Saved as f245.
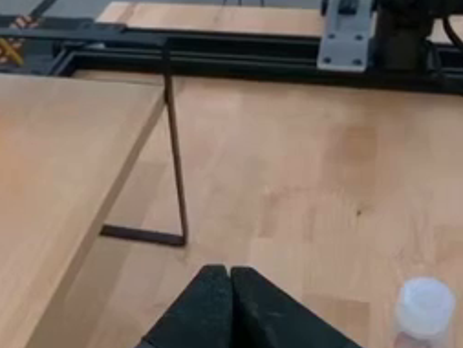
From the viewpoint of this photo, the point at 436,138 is 57.2 centimetres away.
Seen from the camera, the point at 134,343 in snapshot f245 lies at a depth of 40.4 centimetres.
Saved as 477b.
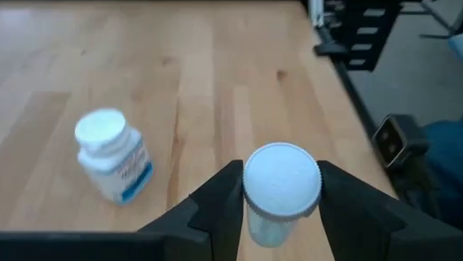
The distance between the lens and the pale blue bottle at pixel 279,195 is 8.8 centimetres.
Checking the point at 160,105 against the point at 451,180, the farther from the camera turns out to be the point at 451,180.
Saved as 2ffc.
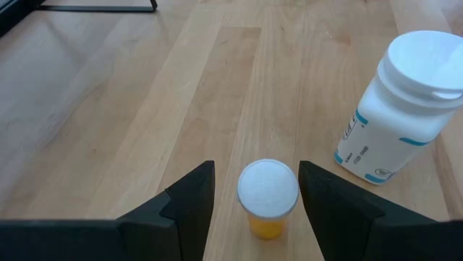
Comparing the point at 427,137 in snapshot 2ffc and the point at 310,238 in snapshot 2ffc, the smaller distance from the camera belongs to the point at 427,137 in snapshot 2ffc.
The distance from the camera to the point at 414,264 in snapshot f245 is 45.4 centimetres.
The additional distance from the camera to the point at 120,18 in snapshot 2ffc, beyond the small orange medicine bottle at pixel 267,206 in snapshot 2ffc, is 21.2 centimetres.
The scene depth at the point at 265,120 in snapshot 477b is 35.4 centimetres.
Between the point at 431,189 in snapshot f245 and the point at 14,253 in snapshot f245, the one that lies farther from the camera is the point at 431,189 in snapshot f245.
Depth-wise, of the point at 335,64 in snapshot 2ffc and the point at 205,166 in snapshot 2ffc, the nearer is the point at 205,166 in snapshot 2ffc.
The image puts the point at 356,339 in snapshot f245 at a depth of 40.5 centimetres.
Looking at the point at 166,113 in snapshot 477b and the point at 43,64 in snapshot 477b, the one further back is the point at 43,64 in snapshot 477b.
